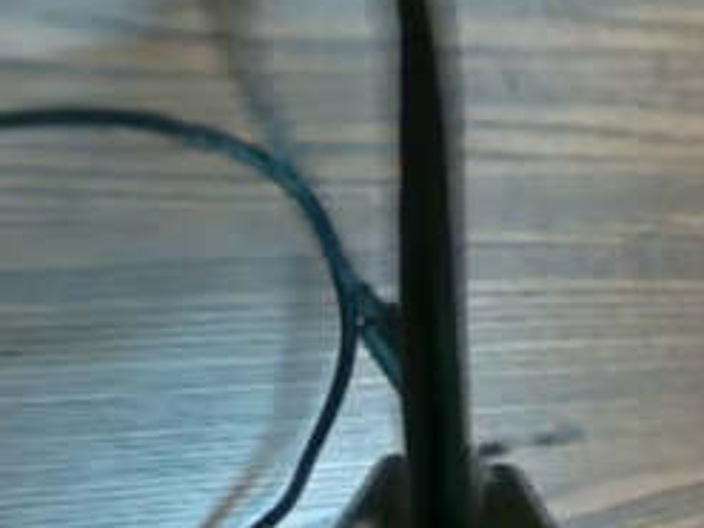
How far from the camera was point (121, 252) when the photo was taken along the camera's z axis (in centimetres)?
28.3

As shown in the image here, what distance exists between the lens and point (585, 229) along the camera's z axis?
0.971ft

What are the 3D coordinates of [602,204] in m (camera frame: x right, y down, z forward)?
(0.082, -0.019, 0.294)

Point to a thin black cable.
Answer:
(423, 238)

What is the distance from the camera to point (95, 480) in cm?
30.5

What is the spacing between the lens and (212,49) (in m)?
0.27

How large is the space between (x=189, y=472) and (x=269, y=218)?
0.09m

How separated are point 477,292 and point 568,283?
0.03 m

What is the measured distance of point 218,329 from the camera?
294mm

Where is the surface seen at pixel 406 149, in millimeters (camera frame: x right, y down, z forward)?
(17, -35, 279)

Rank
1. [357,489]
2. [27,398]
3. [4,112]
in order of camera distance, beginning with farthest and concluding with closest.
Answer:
[357,489] > [27,398] > [4,112]

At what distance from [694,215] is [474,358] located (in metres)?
0.09

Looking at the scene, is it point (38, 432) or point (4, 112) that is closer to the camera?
point (4, 112)

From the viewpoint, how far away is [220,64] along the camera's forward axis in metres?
0.27

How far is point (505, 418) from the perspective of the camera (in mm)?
315

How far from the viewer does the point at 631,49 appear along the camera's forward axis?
10.96 inches

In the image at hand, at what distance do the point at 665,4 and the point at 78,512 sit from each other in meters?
0.24

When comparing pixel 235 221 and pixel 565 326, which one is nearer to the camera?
pixel 235 221
